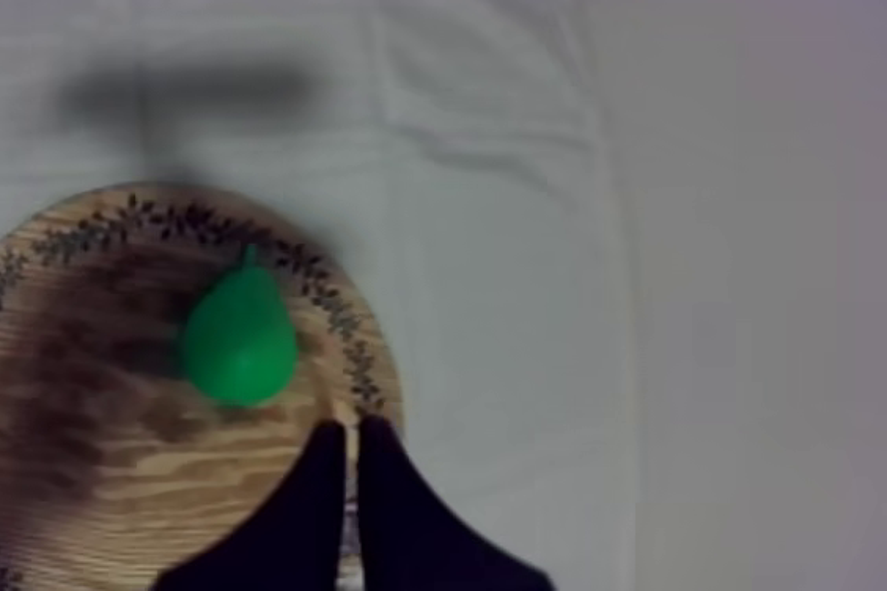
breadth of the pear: 6 cm
